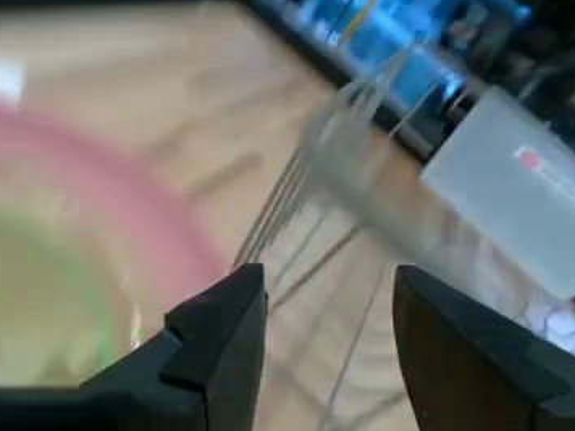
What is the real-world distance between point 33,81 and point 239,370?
339mm

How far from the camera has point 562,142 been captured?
0.46 m

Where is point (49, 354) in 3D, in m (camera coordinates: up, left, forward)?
(-0.056, 0.097, 0.209)

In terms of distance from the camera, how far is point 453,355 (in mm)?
76

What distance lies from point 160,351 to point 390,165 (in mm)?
578

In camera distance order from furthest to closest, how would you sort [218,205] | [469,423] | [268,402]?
[218,205]
[268,402]
[469,423]

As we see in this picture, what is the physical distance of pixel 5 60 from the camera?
1.131ft

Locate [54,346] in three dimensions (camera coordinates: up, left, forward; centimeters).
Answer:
(-5.4, 9.6, 21.2)

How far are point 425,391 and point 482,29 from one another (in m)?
0.51

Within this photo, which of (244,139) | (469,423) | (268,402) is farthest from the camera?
(244,139)

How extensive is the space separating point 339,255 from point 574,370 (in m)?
0.36

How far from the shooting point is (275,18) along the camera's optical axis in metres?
0.71

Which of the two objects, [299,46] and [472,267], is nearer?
[472,267]

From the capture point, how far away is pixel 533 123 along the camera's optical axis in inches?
18.14

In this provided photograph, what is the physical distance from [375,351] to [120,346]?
19.5 centimetres

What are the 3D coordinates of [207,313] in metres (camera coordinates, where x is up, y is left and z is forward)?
(-0.015, 0.012, 0.079)

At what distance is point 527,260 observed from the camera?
1.624 ft

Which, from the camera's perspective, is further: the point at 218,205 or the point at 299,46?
the point at 299,46

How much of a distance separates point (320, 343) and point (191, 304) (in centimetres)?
26.9

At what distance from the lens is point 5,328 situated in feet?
0.67

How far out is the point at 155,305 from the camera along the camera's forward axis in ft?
0.87

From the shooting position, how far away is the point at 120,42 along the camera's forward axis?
0.45m

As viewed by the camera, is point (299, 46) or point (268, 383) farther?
point (299, 46)
